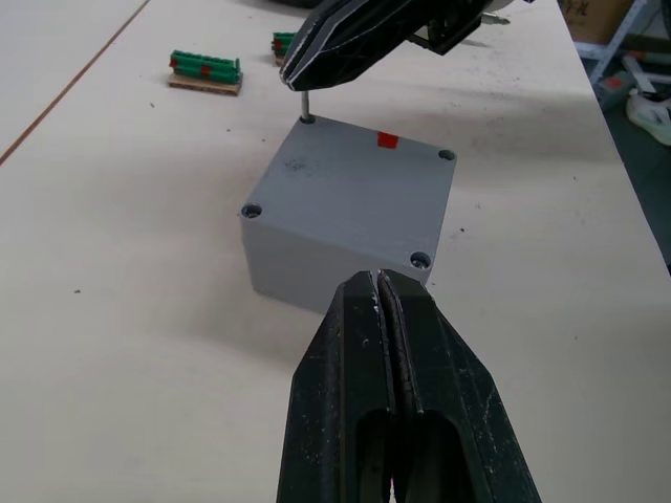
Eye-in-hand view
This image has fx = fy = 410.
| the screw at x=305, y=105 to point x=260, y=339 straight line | 0.108 m |
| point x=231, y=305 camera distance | 0.193 m |
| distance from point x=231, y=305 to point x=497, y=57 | 0.318 m |
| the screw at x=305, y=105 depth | 0.190 m |
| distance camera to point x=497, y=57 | 0.357 m |
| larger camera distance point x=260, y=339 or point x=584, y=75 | Point x=584, y=75 |
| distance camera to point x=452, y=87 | 0.320 m |
